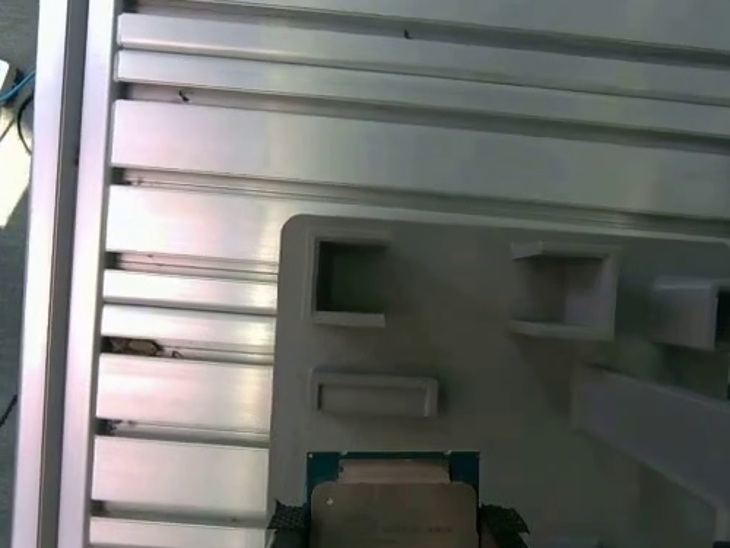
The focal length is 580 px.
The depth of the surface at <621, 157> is 27.9 cm.
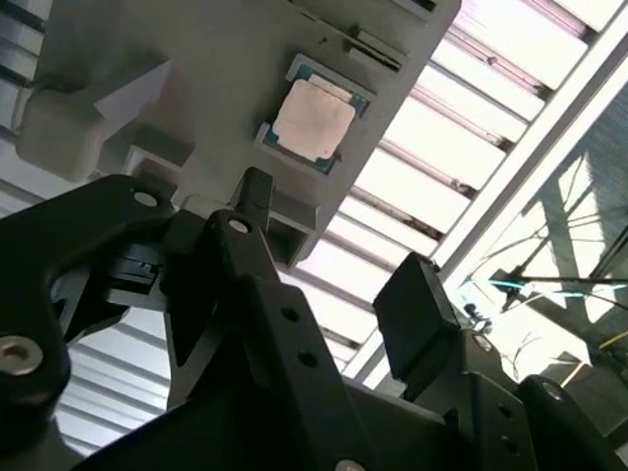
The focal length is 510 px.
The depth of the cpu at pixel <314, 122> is 32.0 cm.
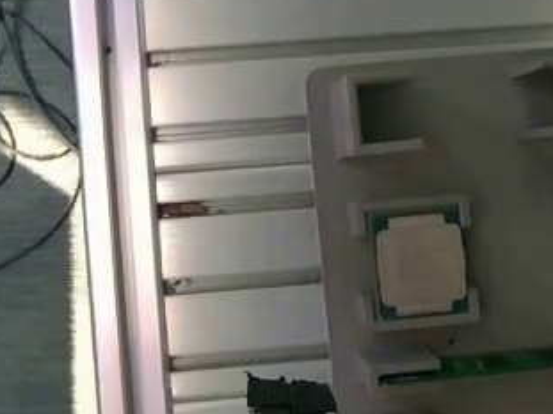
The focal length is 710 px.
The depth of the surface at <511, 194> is 37.1 cm.
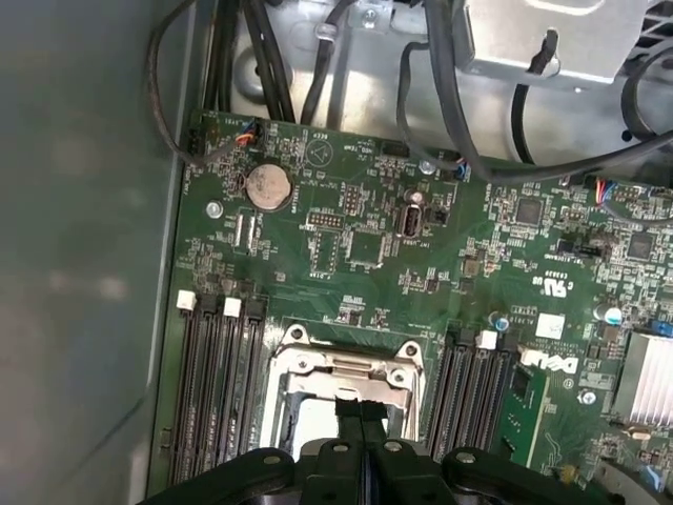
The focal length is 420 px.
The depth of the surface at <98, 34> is 11.5 cm.
